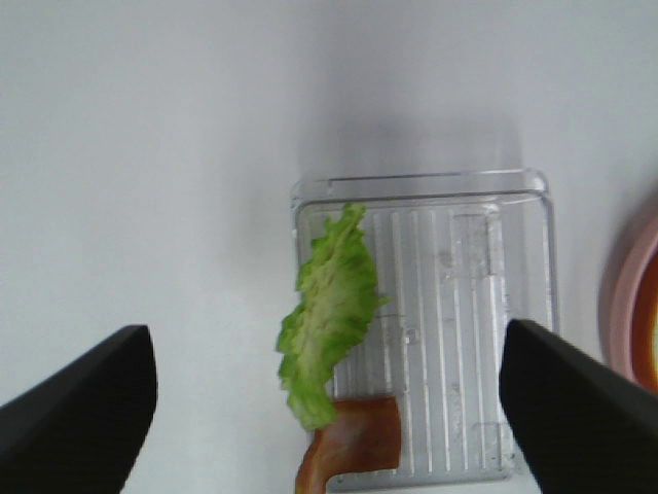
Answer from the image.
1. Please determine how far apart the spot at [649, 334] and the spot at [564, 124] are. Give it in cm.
Approx. 13 centimetres.
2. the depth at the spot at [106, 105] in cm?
Approx. 29 centimetres.
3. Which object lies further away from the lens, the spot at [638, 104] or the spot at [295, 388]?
The spot at [638, 104].
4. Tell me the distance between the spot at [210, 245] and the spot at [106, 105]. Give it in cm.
Approx. 10 centimetres.
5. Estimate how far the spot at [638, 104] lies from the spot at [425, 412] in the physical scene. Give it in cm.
Approx. 23 centimetres.
